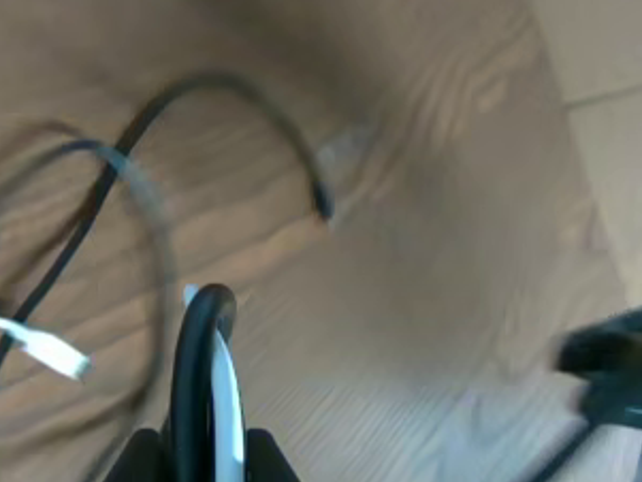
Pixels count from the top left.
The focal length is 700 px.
the point at 3,442 distance from lens = 24.0 cm
depth at the point at 289,393 = 37.9 cm
depth offset the point at 370,346 relative to the point at 18,141 = 18.7 cm
